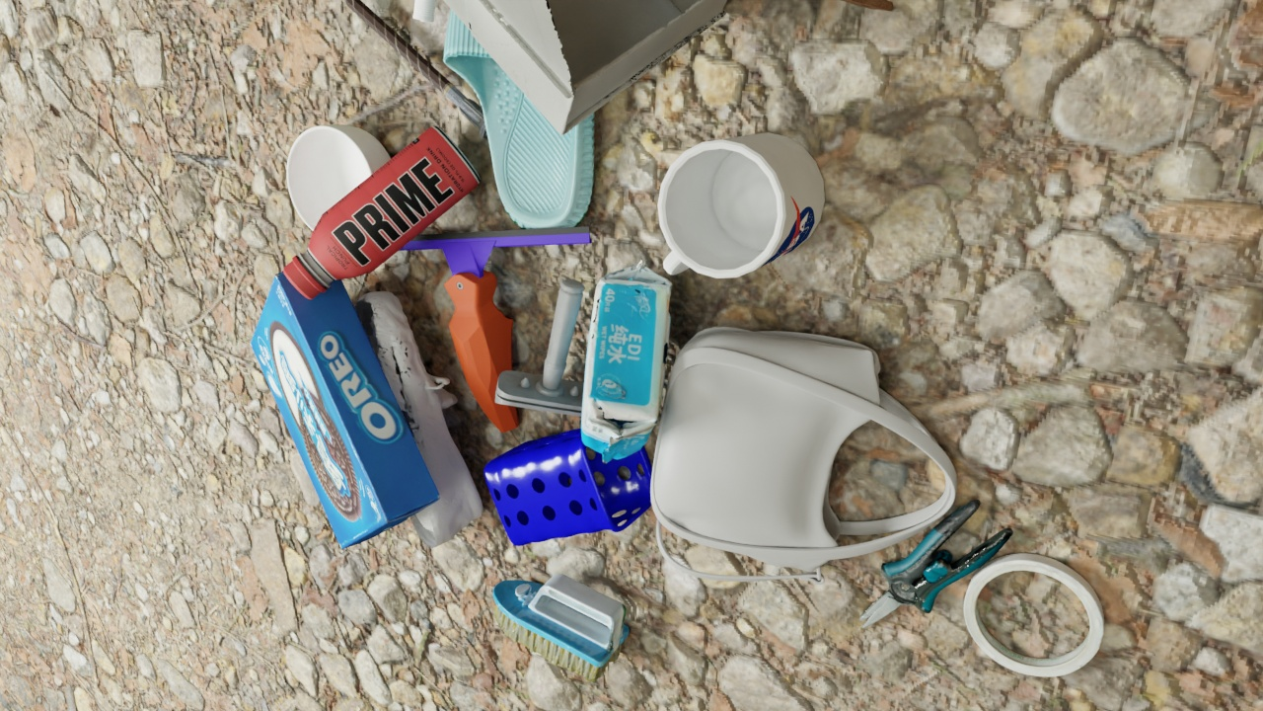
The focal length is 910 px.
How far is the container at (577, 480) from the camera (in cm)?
78.2
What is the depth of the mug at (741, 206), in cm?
64.5
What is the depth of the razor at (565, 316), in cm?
75.1
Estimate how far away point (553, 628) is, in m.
0.823
